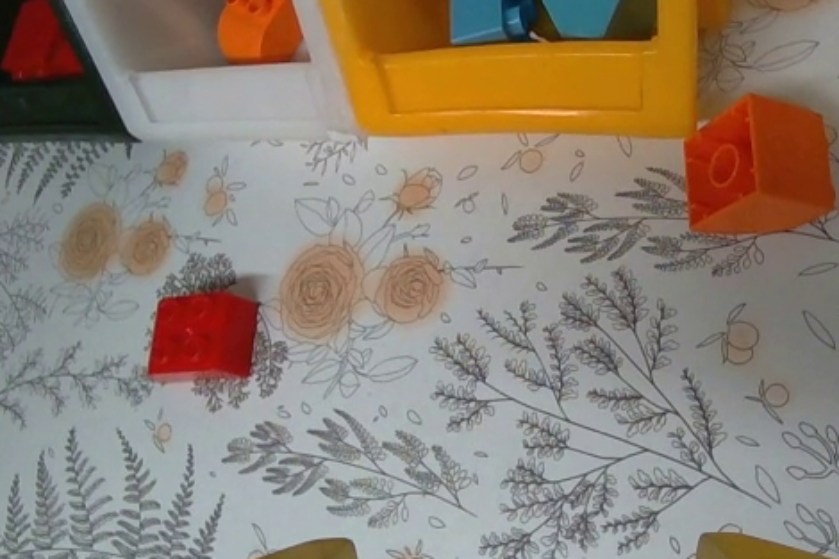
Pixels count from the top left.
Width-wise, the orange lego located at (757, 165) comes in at 4.1 centimeters.
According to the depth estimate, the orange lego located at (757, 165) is 19.2 centimeters from the camera.
